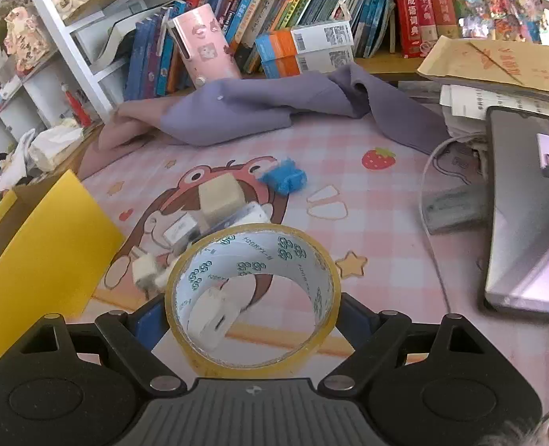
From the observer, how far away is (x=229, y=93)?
0.398 metres

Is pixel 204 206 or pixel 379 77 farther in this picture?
pixel 379 77

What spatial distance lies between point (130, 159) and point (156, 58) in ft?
0.771

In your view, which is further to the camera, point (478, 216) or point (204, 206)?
point (204, 206)

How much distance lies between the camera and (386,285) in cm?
20.8

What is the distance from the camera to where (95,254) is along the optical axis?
0.968 feet

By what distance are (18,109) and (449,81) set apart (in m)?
1.489

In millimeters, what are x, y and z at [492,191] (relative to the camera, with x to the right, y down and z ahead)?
(163, -23, 176)

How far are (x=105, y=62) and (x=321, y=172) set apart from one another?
0.548 metres

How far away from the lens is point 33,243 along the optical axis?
0.219 metres

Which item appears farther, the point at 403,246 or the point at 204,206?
the point at 204,206

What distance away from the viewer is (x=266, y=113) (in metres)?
0.395

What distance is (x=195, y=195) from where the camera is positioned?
0.356m

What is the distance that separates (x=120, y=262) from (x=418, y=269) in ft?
1.017

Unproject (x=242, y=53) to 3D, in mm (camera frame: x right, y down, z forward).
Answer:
(-56, -323, 497)

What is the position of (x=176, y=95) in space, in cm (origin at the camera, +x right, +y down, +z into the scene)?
(-20.6, -27.4, 56.6)

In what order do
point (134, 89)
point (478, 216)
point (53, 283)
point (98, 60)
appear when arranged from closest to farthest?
1. point (478, 216)
2. point (53, 283)
3. point (98, 60)
4. point (134, 89)

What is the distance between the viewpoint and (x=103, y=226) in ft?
1.004

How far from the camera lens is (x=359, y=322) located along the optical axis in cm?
10.0

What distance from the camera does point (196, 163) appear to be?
41.1 cm

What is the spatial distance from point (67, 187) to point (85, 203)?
3.0 centimetres

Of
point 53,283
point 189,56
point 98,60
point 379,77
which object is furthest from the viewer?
point 98,60

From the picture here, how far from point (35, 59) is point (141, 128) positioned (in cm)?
41.6
